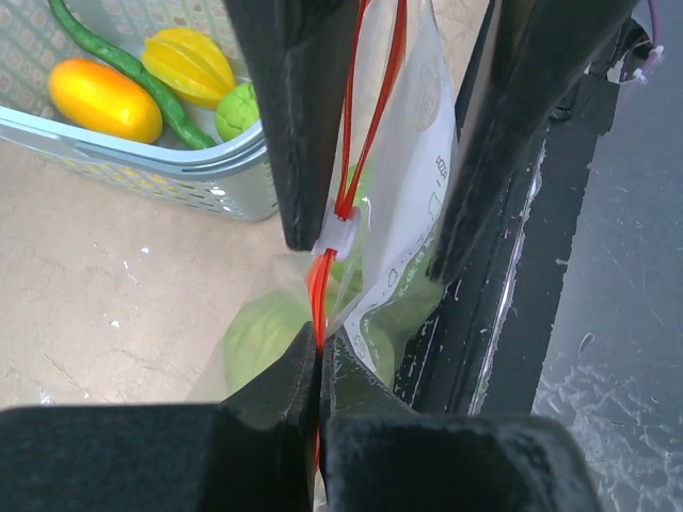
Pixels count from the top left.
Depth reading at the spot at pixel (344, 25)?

7.3 cm

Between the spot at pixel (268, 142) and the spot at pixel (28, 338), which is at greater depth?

The spot at pixel (28, 338)

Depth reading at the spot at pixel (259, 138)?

22.7 cm

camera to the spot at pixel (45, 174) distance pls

40.3 cm

